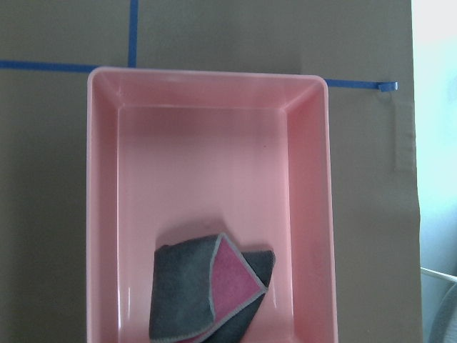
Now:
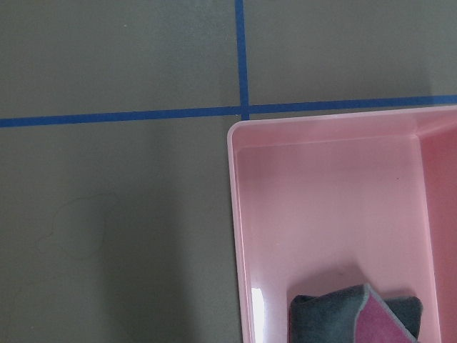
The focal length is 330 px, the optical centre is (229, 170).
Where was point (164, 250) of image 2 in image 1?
[39, 196]
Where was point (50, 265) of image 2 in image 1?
out of view
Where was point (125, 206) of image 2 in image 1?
[2, 151]
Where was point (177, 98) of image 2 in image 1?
[65, 53]
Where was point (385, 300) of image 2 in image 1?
[243, 252]
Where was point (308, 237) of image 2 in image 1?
[179, 192]
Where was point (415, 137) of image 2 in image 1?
[283, 111]
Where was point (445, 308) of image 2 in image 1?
[295, 262]
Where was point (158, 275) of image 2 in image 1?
[30, 219]
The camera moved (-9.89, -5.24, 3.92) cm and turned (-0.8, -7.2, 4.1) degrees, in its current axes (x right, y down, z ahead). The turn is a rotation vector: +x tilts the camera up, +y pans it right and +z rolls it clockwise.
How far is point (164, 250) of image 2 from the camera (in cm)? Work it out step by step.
Match in image 1: (39, 196)
Lens distortion: small
Without the rotation = (39, 196) rotated by (0.8, 7.2, -4.1) degrees = (93, 201)
Disparity in x = 93 - 164 = -71 px
Pixels from centre = 93 - 229 = -136 px
Depth = (focal length * move right - pixels from centre * move ahead) / disparity = (330 * (-9.89) - (-136) * 3.92) / (-71) = (-3263.7 - (-533.12)) / (-71) = -2730.58 / (-71) = 38.5 cm
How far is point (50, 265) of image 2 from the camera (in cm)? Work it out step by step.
Match in image 1: out of view, so can't triangulate
Depth ~ 37.9 cm
